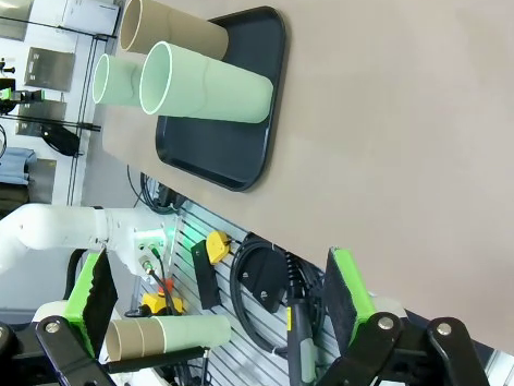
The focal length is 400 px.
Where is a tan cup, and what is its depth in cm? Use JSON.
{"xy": [149, 21], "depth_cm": 53.2}
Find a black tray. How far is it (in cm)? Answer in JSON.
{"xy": [224, 152], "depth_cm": 59.7}
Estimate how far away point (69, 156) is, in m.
4.033
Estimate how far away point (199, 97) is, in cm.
44.9
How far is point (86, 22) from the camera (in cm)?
389.8
